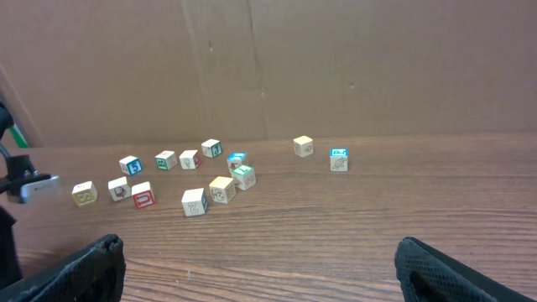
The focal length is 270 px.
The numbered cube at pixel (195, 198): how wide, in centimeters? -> 3.6cm
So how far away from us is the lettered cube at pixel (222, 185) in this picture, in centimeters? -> 43.5cm
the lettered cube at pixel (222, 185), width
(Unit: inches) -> 1.5in
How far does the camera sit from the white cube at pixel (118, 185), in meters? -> 0.481m
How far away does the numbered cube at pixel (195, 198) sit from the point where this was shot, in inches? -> 16.3in
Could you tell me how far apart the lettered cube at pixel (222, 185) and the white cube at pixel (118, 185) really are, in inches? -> 7.8in
